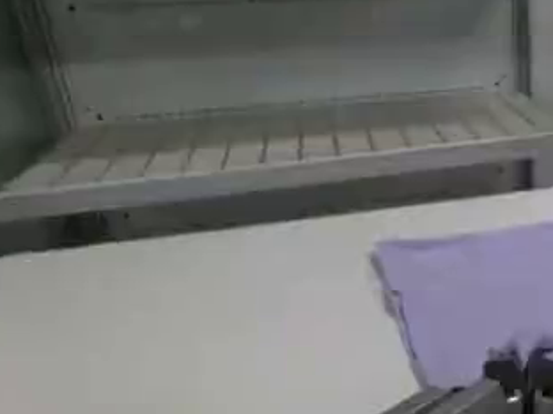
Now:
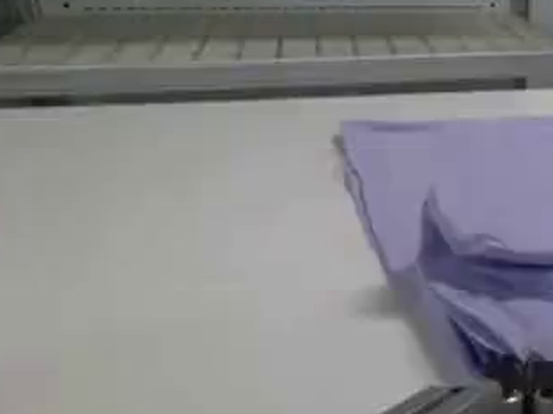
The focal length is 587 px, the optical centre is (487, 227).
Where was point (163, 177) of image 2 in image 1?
[222, 317]
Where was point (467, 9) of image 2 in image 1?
[472, 90]
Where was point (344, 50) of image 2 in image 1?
[361, 145]
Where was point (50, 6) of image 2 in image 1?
[85, 118]
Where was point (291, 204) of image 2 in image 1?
[341, 338]
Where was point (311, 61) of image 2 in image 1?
[331, 160]
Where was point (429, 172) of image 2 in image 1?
[462, 294]
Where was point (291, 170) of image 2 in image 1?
[336, 300]
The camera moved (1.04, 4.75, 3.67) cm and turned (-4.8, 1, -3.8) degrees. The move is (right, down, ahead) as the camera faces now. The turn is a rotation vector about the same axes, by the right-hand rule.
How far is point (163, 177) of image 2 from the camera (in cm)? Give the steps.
Same point in image 1: (222, 317)
Lens distortion: small
Corrected for the turn = (222, 317) rotated by (4.8, -1, 3.8) degrees = (208, 250)
Parallax in y = 250 - 177 = 73 px
Pixels from centre = 250 - 227 = 23 px
Depth = (focal length * move down - pixels from centre * move ahead) / parallax = (587 * 4.75 - 23 * 3.67) / 73 = (2788.25 - 84.41) / 73 = 2703.84 / 73 = 37.0 cm
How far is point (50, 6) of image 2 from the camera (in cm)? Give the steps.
Same point in image 1: (85, 118)
Lens distortion: too large to triangulate
Depth ~ 102.7 cm
